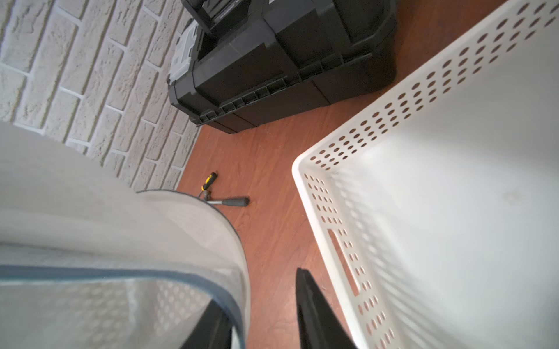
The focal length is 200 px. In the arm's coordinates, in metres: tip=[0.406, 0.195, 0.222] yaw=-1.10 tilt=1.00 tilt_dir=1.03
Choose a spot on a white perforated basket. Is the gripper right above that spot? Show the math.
White perforated basket: at (428, 185)
Spot straight below the gripper: (375, 259)
Gap right in the image: about 0.069 m
Gap up in the image: about 0.077 m
Image right, in the arm's axes = (cos(yaw), sin(yaw)) = (cos(-1.10), sin(-1.10)) = (0.454, -0.891)
Image up, in the arm's axes = (-sin(yaw), cos(yaw)) = (0.891, 0.454)
Move = gap right * image right + gap up * image up = 0.069 * (0.454, -0.891) + 0.077 * (0.891, 0.454) = (0.100, -0.027) m
Goal = tip + move = (0.406, 0.195) + (0.100, -0.027) = (0.506, 0.168) m
Distance to move = sqrt(0.100^2 + (-0.027)^2) = 0.104 m
Lined up (within 0.02 m)? 0.104 >= 0.02, so no
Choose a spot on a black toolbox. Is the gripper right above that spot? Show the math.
Black toolbox: at (292, 56)
Spot straight below the gripper: (375, 259)
Gap right in the image: about -0.035 m
Gap up in the image: about 0.229 m
Image right, in the arm's axes = (cos(yaw), sin(yaw)) = (cos(-1.10), sin(-1.10)) = (0.454, -0.891)
Image up, in the arm's axes = (-sin(yaw), cos(yaw)) = (0.891, 0.454)
Move = gap right * image right + gap up * image up = -0.035 * (0.454, -0.891) + 0.229 * (0.891, 0.454) = (0.188, 0.135) m
Goal = tip + move = (0.406, 0.195) + (0.188, 0.135) = (0.594, 0.330) m
Distance to move = sqrt(0.188^2 + 0.135^2) = 0.231 m
Lined up (within 0.02 m)? 0.231 >= 0.02, so no
